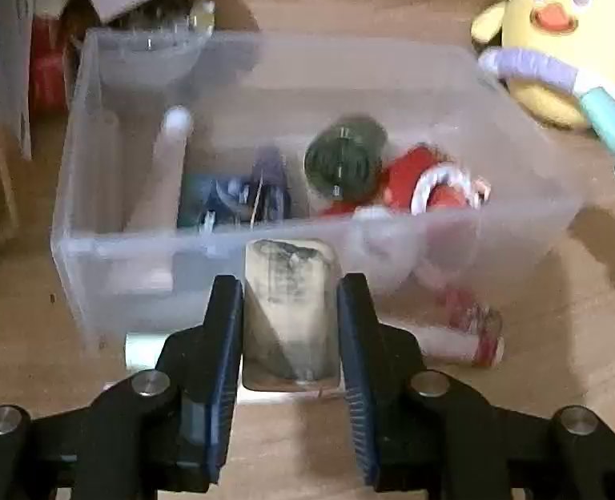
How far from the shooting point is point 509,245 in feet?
0.794

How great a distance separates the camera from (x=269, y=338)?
0.395 ft

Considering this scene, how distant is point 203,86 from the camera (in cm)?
29.0

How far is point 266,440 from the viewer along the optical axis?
20.1 centimetres

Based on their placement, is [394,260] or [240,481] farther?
[394,260]

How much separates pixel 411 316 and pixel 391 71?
17.1 centimetres

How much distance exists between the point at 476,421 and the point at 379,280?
0.162 m

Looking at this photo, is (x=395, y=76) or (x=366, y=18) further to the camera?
(x=366, y=18)

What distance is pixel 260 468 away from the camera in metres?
0.192

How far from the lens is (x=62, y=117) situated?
0.307 m

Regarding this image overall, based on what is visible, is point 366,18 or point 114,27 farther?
point 366,18

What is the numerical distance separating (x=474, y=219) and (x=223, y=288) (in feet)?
0.442

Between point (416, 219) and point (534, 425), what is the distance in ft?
0.427

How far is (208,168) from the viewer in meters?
0.302

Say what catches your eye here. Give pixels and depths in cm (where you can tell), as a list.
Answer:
- worn eraser [291,306]: 12.3 cm
- clear bin [293,162]

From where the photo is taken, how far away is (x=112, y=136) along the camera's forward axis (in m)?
0.279

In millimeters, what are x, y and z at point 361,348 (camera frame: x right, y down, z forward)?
(10, 19, 91)

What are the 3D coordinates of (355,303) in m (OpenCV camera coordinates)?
(0.011, 0.012, 0.110)
